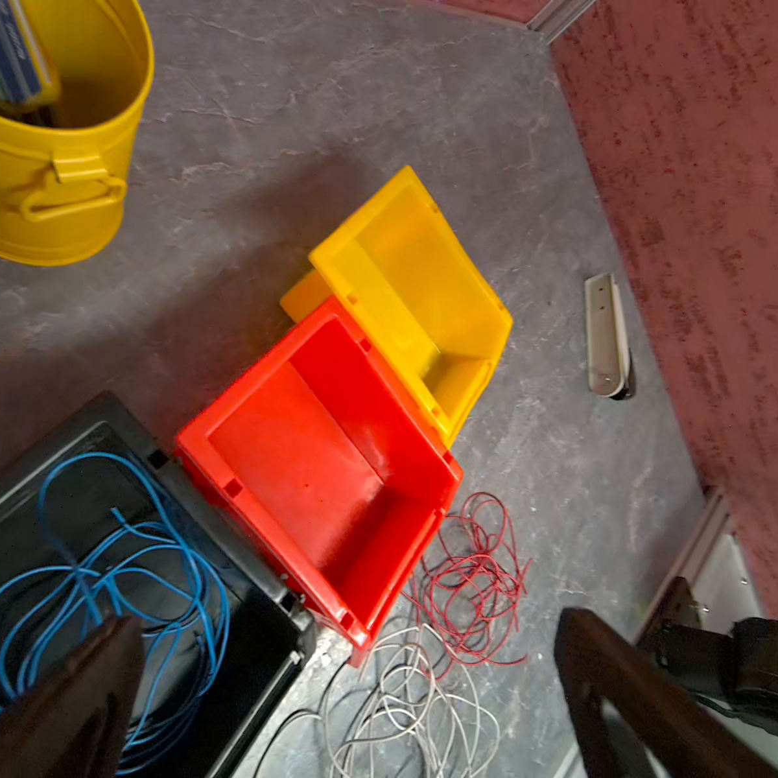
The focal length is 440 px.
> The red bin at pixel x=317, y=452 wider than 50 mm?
yes
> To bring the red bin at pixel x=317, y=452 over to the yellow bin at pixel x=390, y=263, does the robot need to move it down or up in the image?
up
